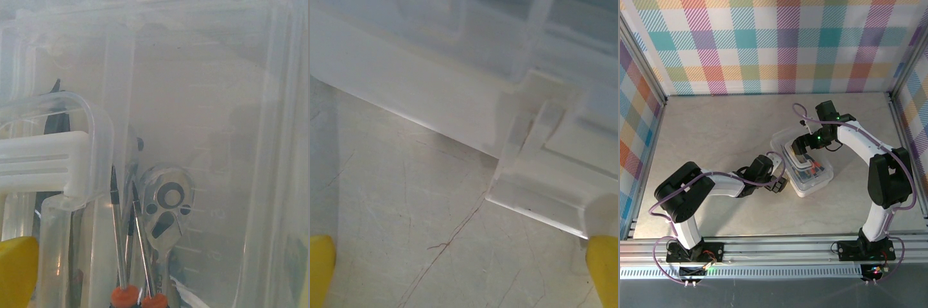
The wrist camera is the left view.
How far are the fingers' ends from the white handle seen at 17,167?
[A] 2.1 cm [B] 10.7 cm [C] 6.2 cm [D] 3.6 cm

C

